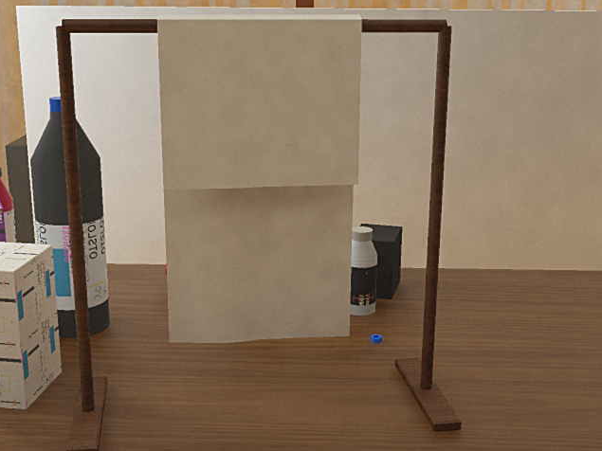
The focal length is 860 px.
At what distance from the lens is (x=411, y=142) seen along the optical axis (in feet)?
5.471

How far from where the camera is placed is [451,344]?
1.129 metres

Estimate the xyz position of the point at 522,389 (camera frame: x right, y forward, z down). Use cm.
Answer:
(25.9, 100.6, 19.2)

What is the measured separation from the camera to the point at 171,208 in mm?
896

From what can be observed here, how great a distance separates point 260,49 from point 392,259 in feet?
1.670

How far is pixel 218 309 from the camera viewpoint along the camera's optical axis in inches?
36.65

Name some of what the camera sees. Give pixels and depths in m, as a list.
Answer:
- box [26,323]: 0.939 m
- bottle [58,222]: 1.093 m

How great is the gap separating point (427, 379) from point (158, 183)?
879 mm

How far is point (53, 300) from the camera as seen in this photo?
1007 mm

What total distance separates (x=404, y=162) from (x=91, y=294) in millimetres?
755

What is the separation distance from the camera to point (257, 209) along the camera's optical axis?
909mm

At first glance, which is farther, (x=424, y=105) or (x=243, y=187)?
(x=424, y=105)

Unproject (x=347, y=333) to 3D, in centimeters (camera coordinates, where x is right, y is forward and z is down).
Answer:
(5.2, 96.3, 12.1)

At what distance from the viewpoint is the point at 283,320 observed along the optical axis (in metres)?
0.950

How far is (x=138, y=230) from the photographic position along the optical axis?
172.9cm

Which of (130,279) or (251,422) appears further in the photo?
(130,279)

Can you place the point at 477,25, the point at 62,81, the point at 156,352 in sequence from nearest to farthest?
the point at 62,81 < the point at 156,352 < the point at 477,25

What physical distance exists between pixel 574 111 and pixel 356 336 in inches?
29.96
